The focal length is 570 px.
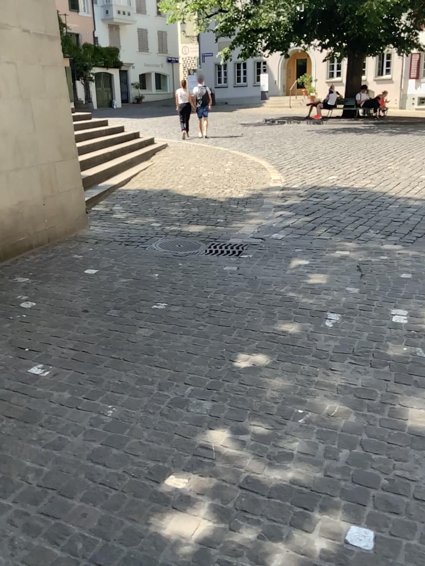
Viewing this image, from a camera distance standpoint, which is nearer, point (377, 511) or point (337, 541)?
point (337, 541)

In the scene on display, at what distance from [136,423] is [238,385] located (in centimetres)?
58

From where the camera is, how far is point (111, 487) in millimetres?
2070

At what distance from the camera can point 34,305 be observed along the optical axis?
3.85 metres

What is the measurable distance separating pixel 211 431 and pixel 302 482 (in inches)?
18.9

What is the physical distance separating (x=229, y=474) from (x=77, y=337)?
1.53m

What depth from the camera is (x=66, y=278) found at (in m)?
4.39

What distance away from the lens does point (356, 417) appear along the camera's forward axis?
2535 millimetres

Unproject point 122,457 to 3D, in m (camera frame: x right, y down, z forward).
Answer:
(-0.35, 0.69, 2.24)

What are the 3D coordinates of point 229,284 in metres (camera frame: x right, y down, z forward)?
(0.13, 0.01, 4.23)

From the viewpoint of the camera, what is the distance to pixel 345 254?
4.85 meters

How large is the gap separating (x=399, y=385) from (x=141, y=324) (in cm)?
157

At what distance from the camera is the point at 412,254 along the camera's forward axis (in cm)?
486

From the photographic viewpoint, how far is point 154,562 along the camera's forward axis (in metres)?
1.73

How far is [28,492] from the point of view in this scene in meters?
2.04

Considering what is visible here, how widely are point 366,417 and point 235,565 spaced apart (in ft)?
3.43

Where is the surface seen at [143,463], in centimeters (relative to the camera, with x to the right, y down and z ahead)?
(-27, 70, 221)

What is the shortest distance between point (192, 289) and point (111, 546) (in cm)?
248

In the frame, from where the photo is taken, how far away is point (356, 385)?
2810 mm
